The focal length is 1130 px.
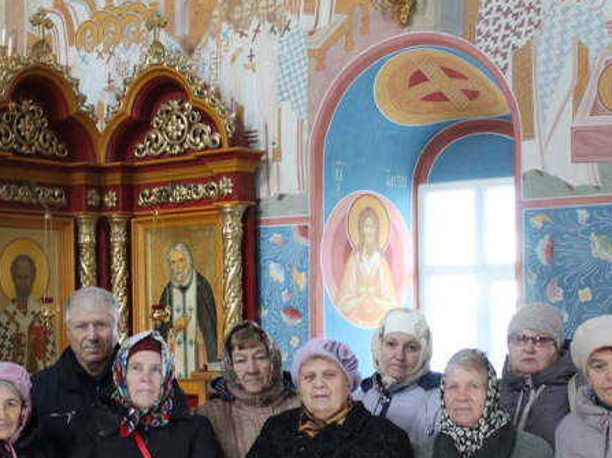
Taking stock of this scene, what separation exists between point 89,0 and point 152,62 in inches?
57.3

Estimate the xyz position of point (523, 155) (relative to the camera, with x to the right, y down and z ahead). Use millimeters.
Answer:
(1442, -489, 7584)

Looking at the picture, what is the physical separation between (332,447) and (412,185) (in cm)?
654

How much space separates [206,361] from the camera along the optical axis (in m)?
8.78

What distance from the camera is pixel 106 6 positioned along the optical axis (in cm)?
980

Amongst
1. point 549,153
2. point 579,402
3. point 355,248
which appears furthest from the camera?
point 355,248

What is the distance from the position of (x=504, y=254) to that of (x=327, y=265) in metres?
2.00

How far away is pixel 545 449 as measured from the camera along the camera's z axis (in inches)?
141

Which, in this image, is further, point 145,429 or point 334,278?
point 334,278

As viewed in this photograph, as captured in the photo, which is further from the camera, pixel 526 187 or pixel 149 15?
pixel 149 15

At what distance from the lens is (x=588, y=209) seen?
7305 millimetres

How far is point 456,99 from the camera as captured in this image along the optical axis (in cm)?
893

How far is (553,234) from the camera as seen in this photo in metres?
7.40

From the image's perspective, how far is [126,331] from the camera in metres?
9.16

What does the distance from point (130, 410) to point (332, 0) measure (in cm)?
541

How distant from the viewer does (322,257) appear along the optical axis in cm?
859

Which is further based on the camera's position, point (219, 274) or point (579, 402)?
point (219, 274)

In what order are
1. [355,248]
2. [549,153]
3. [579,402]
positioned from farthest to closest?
[355,248] > [549,153] > [579,402]

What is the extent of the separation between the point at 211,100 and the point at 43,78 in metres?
1.33

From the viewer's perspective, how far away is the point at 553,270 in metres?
7.39

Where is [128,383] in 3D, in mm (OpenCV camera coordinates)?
(-583, 507, 3680)

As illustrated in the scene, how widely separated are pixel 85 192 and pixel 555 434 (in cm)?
610

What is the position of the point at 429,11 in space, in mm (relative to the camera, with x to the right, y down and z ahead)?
(866, -1532, 8072)
